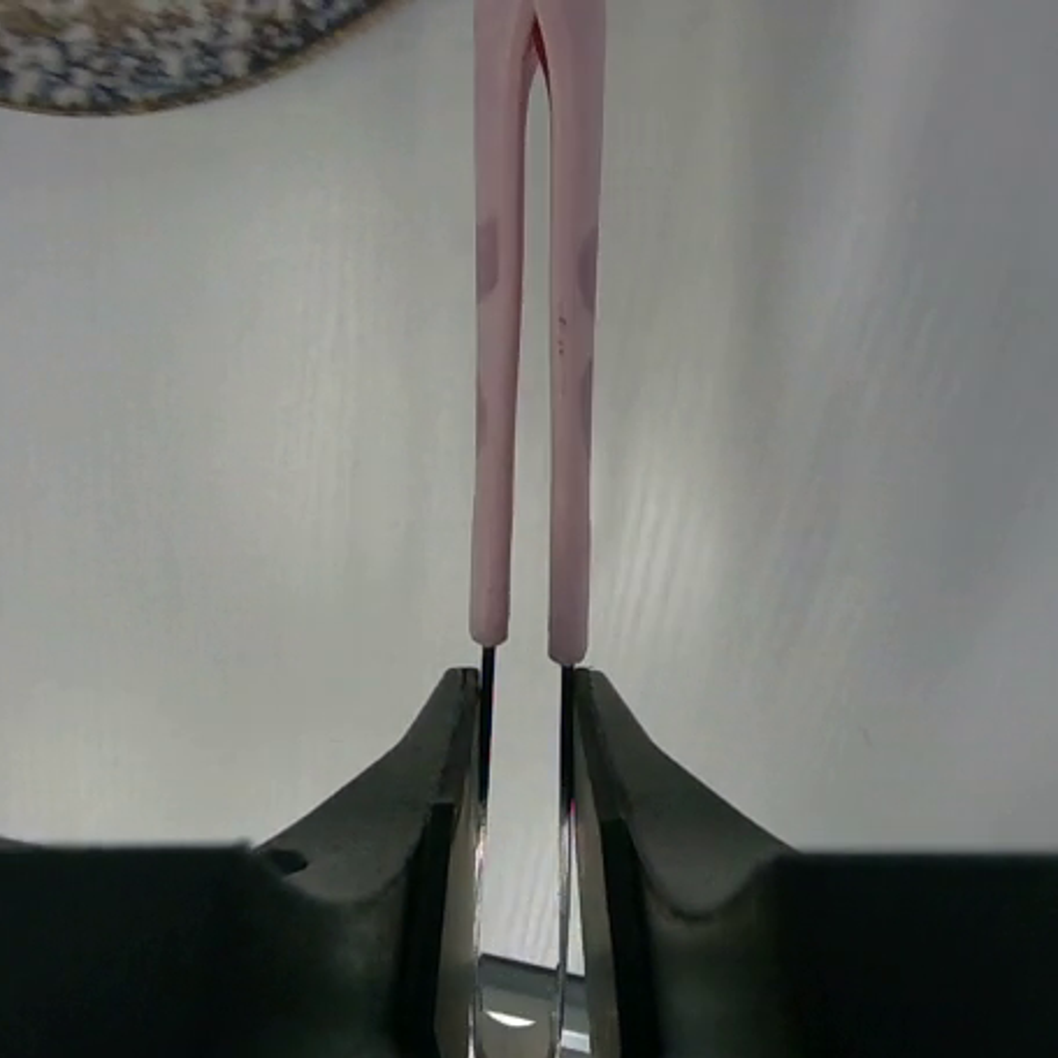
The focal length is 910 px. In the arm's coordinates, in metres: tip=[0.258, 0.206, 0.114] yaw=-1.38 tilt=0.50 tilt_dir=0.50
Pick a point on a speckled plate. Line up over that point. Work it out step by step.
Speckled plate: at (35, 56)
Where the gripper would land: (592, 496)
Offset right in the image ≈ -0.122 m
Offset up in the image ≈ 0.104 m
Image right, in the arm's axes = (cos(yaw), sin(yaw)) = (cos(-1.38), sin(-1.38)) = (0.190, -0.982)
Image up, in the arm's axes = (-sin(yaw), cos(yaw)) = (0.982, 0.190)
Move = offset right × image right + offset up × image up = -0.122 × (0.190, -0.982) + 0.104 × (0.982, 0.190) = (0.079, 0.140) m
Goal = tip + move = (0.258, 0.206) + (0.079, 0.140) = (0.337, 0.346) m
Distance to move = √(0.079² + 0.140²) = 0.161 m
Lined up already (within 0.02 m)? 0.161 ≥ 0.02, so no
